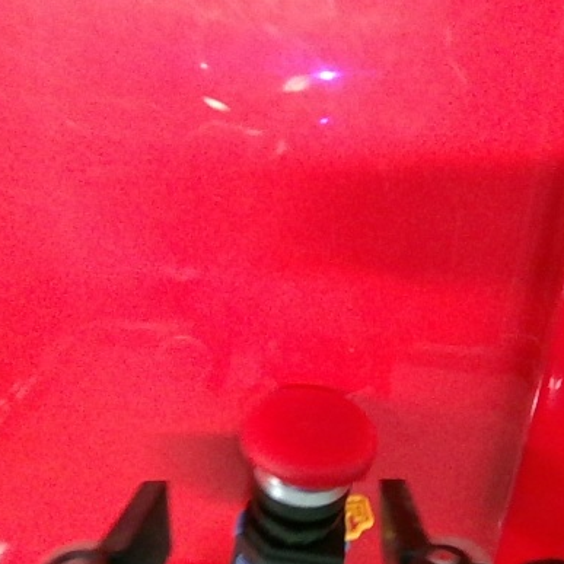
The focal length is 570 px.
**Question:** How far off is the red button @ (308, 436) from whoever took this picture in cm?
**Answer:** 16.2 centimeters.

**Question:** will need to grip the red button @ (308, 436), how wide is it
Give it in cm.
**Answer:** 3.8 centimeters.

